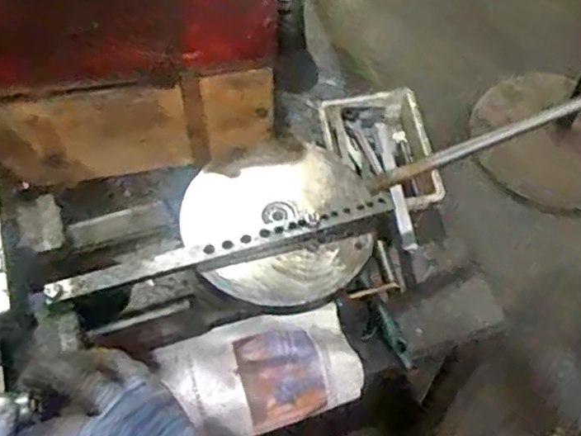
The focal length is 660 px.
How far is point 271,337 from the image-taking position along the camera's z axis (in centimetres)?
69.1

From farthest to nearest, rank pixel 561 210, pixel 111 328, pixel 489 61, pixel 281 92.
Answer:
pixel 489 61
pixel 561 210
pixel 281 92
pixel 111 328

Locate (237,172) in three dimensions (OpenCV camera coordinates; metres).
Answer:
(-0.054, -0.047, 0.671)

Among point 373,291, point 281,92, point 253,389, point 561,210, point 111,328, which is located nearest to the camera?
point 111,328

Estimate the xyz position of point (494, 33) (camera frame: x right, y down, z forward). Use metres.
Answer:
(0.792, -0.715, 2.541)

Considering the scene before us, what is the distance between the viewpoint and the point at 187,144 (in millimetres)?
809

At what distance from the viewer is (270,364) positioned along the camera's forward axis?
2.223 feet

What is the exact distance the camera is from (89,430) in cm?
37.0

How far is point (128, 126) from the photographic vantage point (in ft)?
2.53

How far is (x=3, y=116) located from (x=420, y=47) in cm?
223.7

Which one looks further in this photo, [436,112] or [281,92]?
[436,112]

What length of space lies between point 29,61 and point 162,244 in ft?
0.76

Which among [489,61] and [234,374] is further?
[489,61]

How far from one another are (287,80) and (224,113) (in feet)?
0.65

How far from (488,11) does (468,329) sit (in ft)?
6.94

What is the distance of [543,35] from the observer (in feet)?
8.10

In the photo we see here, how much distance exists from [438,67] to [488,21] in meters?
0.25

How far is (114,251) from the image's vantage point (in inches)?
26.46

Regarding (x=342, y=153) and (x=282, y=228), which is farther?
(x=342, y=153)

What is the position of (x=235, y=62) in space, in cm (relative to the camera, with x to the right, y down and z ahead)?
(-6.0, -16.9, 71.2)

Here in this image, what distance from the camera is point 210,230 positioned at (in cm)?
63.3

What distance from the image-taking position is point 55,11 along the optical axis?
0.62m

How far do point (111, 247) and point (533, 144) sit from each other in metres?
1.31
